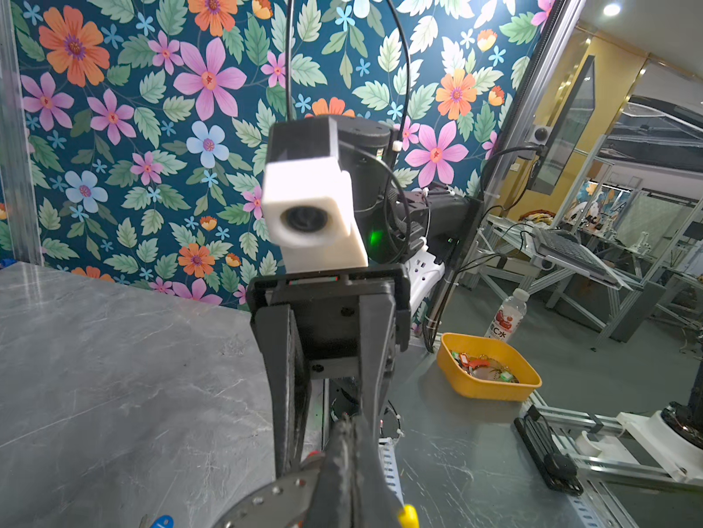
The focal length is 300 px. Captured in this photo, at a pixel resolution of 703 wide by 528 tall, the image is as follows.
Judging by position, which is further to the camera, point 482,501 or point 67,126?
point 67,126

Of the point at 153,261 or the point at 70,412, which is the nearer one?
the point at 70,412

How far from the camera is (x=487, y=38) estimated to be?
59.7 centimetres

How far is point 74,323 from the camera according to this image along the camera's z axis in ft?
1.846

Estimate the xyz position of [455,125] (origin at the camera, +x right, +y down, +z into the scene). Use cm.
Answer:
(23.2, -28.8, 66.0)

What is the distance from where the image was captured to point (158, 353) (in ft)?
1.835

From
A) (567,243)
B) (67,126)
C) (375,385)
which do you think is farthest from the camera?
(567,243)

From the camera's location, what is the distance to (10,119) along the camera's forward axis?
0.599m

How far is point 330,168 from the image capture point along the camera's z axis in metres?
0.119

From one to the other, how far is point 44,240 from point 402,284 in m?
0.928

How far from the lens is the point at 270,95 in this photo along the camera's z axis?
0.623 metres

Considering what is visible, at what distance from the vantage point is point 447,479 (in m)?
0.505

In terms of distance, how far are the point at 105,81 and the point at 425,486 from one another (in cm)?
93.2

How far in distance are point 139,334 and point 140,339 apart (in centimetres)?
1.5

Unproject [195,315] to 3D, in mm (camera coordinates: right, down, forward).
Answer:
(-356, 109, 674)

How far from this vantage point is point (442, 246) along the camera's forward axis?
19.73 inches

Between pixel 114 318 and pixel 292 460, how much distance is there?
653 mm
